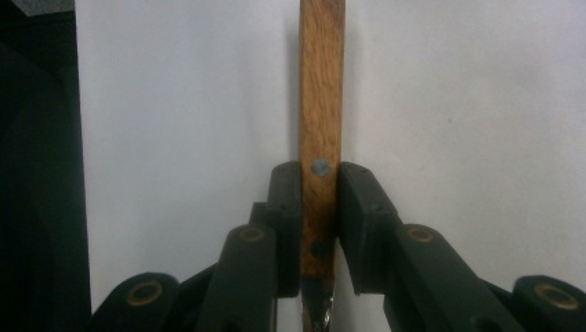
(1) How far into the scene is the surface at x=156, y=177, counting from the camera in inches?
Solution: Approximately 4.6 in.
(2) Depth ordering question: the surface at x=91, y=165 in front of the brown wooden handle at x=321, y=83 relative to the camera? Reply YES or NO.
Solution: NO.
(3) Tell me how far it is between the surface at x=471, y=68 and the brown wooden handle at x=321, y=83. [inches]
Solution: About 3.0 in apart.
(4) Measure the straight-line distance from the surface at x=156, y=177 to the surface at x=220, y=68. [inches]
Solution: They're about 2.0 in apart.
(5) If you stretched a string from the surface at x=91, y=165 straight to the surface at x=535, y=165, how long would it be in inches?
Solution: Estimated: 6.7 in.
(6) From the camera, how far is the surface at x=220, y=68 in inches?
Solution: The depth is 4.8 in.
